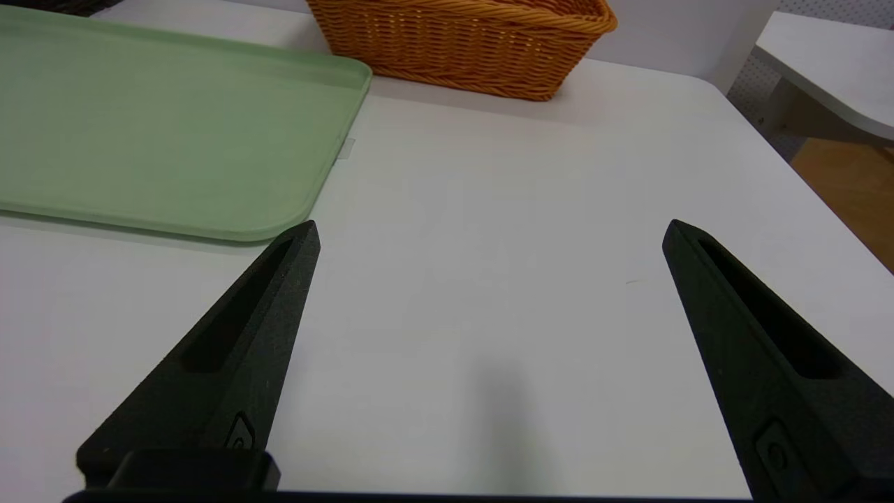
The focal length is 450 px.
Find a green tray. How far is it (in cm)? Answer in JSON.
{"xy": [175, 130], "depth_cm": 32.9}
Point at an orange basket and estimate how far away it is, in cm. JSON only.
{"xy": [501, 47], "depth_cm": 40.6}
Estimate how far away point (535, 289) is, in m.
0.262
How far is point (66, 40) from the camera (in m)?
0.408
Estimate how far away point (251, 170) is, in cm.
30.4
